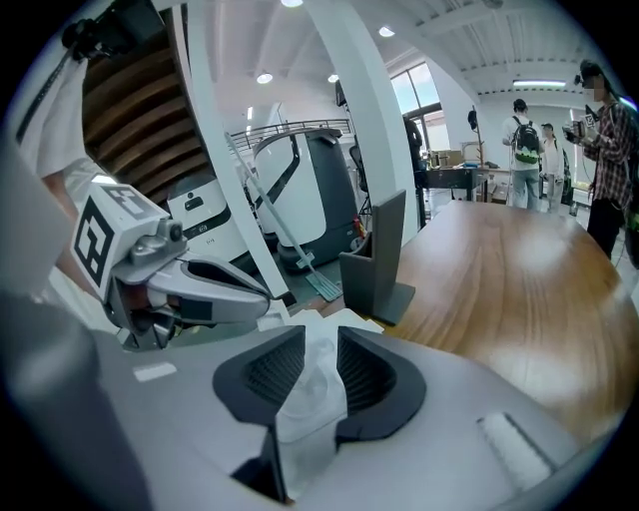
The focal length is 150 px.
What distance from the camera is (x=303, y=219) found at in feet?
3.42

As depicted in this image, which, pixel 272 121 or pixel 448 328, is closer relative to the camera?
pixel 448 328

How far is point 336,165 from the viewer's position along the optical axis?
3.308 feet

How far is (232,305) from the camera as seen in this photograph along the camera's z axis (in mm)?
107

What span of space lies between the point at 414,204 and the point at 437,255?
0.80m

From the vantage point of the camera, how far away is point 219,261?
5.84 inches

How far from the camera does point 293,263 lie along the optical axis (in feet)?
3.82

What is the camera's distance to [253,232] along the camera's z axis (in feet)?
2.29

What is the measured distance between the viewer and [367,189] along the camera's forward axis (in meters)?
0.96

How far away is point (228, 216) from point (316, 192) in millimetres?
812

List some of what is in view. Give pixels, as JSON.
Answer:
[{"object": "wet wipe", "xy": [311, 400]}]

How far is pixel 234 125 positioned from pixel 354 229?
628.3cm

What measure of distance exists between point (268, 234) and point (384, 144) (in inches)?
62.56

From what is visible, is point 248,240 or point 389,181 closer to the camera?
point 248,240

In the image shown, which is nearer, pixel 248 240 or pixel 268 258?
pixel 248 240

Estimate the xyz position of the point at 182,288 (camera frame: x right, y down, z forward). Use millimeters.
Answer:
(-102, 26, 86)

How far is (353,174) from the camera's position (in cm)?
235.9

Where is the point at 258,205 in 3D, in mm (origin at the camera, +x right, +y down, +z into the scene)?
(-748, -573, 1670)
